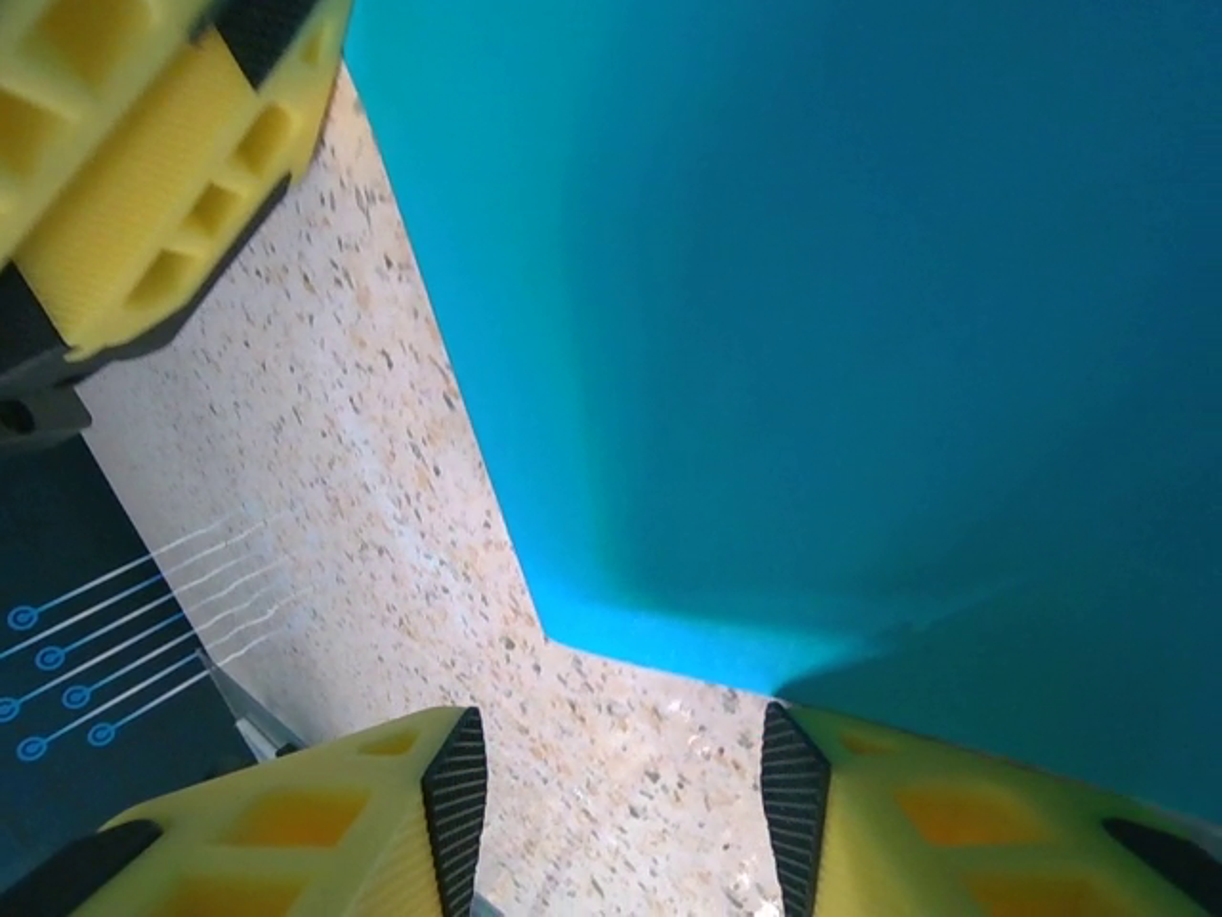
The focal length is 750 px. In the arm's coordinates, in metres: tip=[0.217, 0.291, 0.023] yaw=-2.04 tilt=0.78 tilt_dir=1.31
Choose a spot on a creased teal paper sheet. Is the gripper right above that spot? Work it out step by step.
Creased teal paper sheet: pixel (825, 295)
Going straight down, the gripper lands at: (706, 669)
Offset right in the picture ≈ 0.010 m
Offset up in the picture ≈ 0.056 m
Picture right, in the arm's axes = (cos(yaw), sin(yaw)) = (cos(-2.04), sin(-2.04)) = (-0.452, -0.892)
Picture up, in the arm's axes = (-sin(yaw), cos(yaw)) = (0.892, -0.452)
Move = offset right × picture right + offset up × picture up = 0.010 × (-0.452, -0.892) + 0.056 × (0.892, -0.452) = (0.045, -0.034) m
New position = tip + move = (0.217, 0.291) + (0.045, -0.034) = (0.262, 0.257) m
Length of the move = √(0.045² + (-0.034)²) = 0.056 m
Lined up (within 0.02 m)? 0.056 ≥ 0.02, so no
